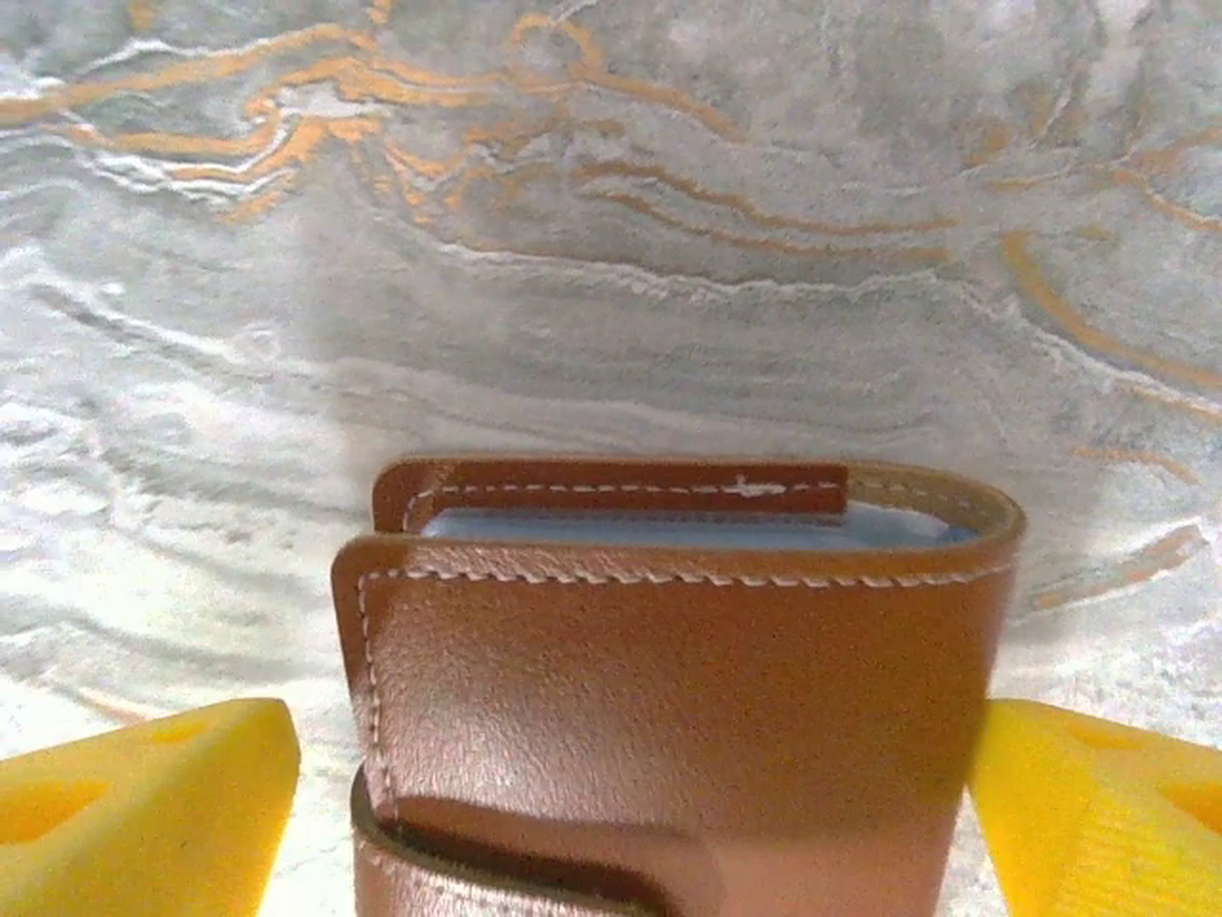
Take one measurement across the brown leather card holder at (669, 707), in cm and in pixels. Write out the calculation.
Real size ≈ 7.2 cm
Edges: (348, 686), (986, 686)
Size in pixels = 986 − 348 = 638 px
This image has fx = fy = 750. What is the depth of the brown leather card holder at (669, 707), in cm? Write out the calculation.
Depth = focal length × real size ÷ size in pixels = 750 × 7.2 ÷ 638 = 8.5 cm
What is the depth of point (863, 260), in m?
0.086
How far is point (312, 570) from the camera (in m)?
0.098
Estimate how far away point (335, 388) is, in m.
0.089
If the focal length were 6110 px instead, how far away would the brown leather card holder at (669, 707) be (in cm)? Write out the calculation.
Depth = focal length × real size ÷ size in pixels = 6110 × 7.2 ÷ 638 = 69.0 cm
